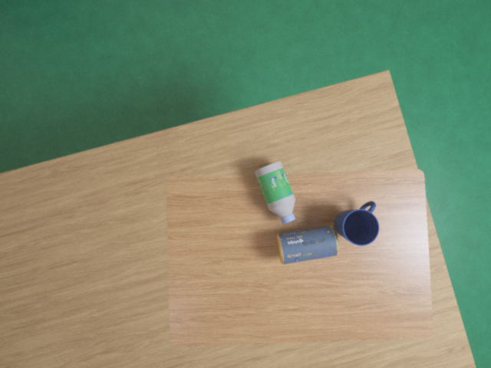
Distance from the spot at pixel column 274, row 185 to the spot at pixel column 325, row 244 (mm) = 159
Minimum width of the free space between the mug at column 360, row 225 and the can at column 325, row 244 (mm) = 9
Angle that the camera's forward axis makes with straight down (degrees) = 2
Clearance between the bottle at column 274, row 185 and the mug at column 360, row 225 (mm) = 90
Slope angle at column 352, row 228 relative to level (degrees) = 0
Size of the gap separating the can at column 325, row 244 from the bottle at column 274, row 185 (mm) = 19
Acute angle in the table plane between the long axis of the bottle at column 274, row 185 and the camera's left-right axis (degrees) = 69
